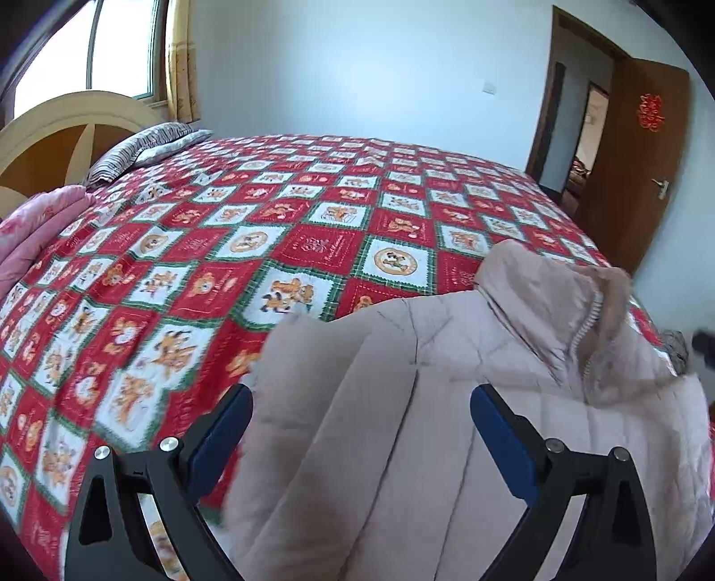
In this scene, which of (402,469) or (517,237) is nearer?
(402,469)

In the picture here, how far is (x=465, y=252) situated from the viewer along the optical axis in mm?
337

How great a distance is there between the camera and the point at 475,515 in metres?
0.107

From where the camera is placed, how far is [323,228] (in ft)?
1.109

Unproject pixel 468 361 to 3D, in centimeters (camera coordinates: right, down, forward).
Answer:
(7.9, 4.0, 18.9)

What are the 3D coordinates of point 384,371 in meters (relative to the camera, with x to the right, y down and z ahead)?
(0.015, 0.040, 0.170)

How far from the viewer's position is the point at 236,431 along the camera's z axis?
0.277 ft

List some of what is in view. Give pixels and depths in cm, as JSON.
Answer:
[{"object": "bed", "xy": [313, 215], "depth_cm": 36.6}]

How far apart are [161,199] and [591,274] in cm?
68.3

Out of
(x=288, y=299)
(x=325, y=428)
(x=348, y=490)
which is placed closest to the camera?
(x=348, y=490)

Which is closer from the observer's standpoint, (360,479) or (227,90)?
(360,479)

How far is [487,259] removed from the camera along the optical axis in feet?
0.849

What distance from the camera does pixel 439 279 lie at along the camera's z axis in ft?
0.954

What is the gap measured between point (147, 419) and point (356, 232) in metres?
0.302

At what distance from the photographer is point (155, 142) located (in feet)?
2.488

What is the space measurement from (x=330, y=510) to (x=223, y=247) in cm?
31.1

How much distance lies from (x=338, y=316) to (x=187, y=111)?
68.22 inches

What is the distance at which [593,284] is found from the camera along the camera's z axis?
143 mm
